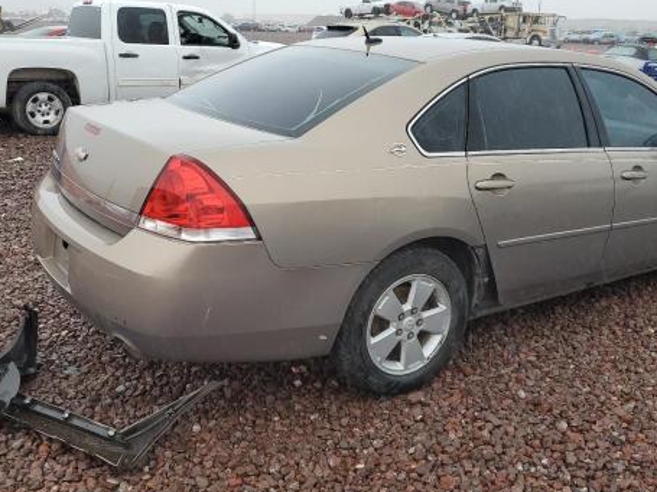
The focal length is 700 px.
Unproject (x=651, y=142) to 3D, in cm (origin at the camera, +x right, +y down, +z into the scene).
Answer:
(184, -59, 387)

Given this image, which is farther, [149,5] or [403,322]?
[149,5]

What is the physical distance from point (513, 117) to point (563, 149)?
1.13 ft

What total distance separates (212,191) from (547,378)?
188 cm

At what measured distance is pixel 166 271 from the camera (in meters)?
2.47

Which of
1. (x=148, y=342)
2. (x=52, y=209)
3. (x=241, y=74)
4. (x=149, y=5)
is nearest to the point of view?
(x=148, y=342)

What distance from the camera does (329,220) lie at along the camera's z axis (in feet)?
8.66

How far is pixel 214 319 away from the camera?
255 cm

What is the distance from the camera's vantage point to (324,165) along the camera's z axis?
2685 mm

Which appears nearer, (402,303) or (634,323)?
(402,303)

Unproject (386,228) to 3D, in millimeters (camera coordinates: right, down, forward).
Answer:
(229, -69, 2760)

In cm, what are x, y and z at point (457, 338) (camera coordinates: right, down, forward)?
(59, 43, 321)

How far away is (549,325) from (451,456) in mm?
1411

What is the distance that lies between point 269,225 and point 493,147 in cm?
121

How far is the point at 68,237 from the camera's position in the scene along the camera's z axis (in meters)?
2.87

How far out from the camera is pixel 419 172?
2.87m

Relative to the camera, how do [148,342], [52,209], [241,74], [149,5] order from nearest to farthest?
[148,342] → [52,209] → [241,74] → [149,5]

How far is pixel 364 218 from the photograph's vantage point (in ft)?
8.89

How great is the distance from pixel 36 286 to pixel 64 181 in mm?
1355

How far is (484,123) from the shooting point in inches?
125

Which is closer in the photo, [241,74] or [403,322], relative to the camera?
[403,322]

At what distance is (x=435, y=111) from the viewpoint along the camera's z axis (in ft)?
9.94

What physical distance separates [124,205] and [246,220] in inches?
19.7
